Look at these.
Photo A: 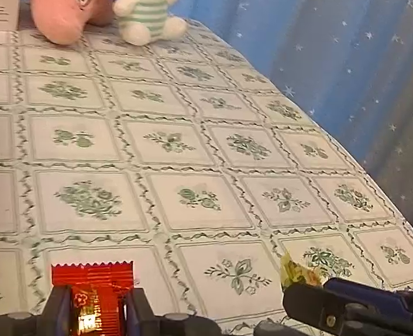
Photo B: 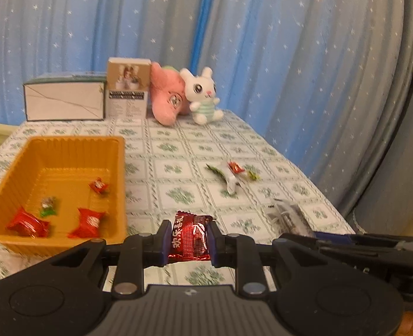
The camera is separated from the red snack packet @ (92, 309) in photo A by 14 centimeters.
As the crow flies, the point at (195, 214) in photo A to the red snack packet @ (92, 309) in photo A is 24 centimeters.
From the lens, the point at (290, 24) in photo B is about 78 centimeters away.
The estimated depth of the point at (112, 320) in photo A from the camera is 13 centimeters.
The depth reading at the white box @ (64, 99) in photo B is 54 centimeters.
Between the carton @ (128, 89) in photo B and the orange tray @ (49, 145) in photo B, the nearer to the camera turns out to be the orange tray.
